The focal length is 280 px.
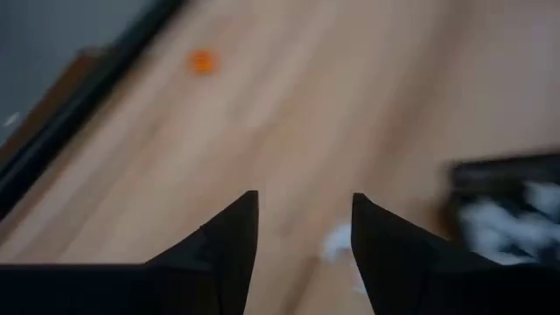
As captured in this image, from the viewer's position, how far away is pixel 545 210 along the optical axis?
19.4 cm

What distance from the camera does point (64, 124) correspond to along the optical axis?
0.842ft

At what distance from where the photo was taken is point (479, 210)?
7.67 inches

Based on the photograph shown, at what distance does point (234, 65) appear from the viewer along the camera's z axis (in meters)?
0.275

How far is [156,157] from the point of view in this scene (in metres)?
0.245

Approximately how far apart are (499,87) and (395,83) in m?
0.086

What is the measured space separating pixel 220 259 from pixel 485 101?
0.264 metres

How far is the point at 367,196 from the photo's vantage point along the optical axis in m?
0.217

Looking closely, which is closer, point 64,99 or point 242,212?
point 242,212

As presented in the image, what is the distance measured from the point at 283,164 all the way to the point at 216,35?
0.160 m

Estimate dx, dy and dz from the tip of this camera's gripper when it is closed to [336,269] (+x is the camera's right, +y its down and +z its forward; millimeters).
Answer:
(29, 59, 91)

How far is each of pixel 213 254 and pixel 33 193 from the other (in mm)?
267

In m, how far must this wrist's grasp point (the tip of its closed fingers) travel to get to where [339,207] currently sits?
0.113

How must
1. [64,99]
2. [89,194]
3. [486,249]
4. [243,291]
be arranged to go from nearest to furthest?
[243,291] → [486,249] → [89,194] → [64,99]

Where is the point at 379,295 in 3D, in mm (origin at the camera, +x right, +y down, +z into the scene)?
(28, 39, 82)

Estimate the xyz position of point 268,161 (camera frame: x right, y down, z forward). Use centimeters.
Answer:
(-1.1, 0.1, 23.5)

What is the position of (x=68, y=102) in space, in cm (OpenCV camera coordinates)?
(-19.7, -5.3, 25.9)

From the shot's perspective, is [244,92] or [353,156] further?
[244,92]

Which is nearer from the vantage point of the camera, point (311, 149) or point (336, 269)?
point (336, 269)

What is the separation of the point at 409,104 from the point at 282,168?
0.401 ft

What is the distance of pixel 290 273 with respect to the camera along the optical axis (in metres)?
0.202

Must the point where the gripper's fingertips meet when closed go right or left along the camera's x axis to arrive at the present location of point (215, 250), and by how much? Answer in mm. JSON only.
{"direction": "left", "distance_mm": 25}

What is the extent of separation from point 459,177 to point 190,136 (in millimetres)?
206

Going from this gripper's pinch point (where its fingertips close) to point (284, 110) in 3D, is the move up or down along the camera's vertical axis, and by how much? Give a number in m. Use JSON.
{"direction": "up", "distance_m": 0.063}

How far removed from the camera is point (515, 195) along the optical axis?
0.658 ft

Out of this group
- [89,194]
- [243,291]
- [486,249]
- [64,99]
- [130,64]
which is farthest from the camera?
[130,64]

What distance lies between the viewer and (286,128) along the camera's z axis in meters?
0.245
